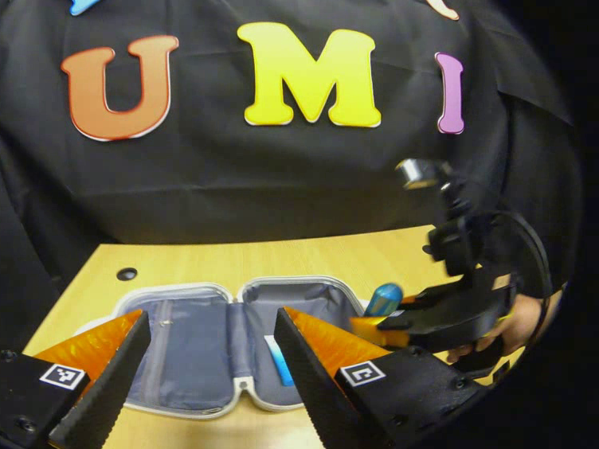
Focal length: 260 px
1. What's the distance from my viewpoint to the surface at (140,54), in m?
0.350 m.
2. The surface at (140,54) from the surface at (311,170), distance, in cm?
50.8 cm.
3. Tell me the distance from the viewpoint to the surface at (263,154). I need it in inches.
21.2 in.
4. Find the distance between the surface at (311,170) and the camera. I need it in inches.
23.0 in.
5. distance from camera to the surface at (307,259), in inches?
23.7 in.
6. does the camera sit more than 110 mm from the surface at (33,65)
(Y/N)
Y.
